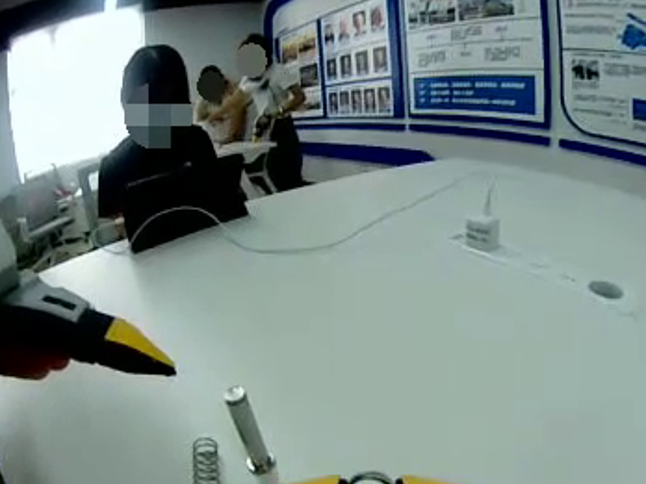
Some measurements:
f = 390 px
**Where in the image can you see the loose spring?**
(208, 477)

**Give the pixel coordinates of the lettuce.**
not in this picture

